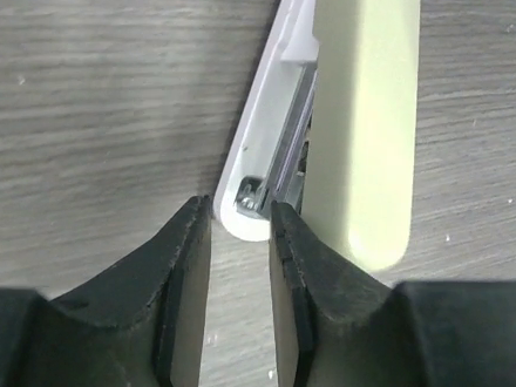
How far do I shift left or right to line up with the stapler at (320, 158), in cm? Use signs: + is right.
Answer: +2.2
